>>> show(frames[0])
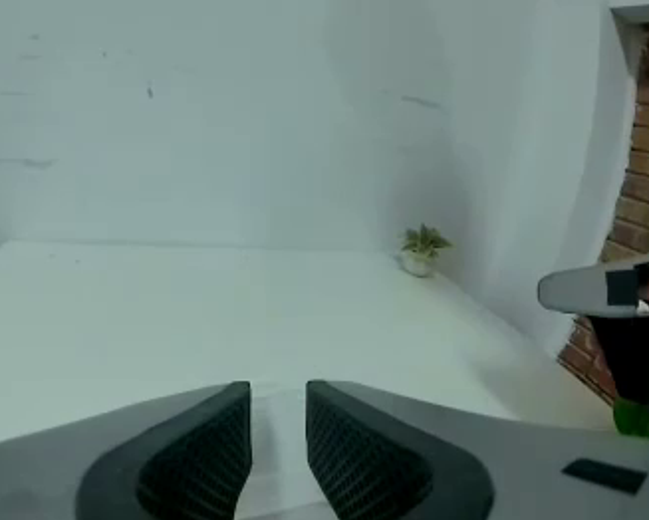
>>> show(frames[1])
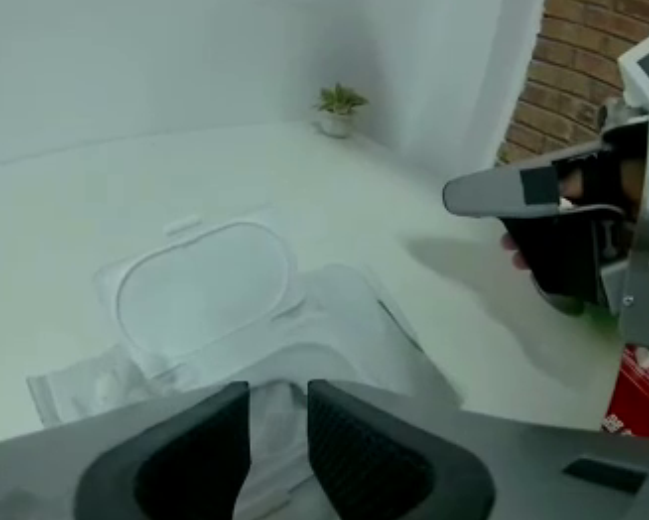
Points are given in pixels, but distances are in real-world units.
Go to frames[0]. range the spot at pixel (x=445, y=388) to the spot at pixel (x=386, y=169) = 38.6 centimetres
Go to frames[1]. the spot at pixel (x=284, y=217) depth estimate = 28.7 centimetres
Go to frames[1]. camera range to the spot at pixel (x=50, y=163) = 28.1 centimetres
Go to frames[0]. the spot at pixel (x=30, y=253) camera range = 32.8 centimetres
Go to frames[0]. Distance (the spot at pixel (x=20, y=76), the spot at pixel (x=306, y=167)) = 48.6 centimetres
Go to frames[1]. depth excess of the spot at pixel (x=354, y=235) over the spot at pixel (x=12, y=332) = 15.5 centimetres
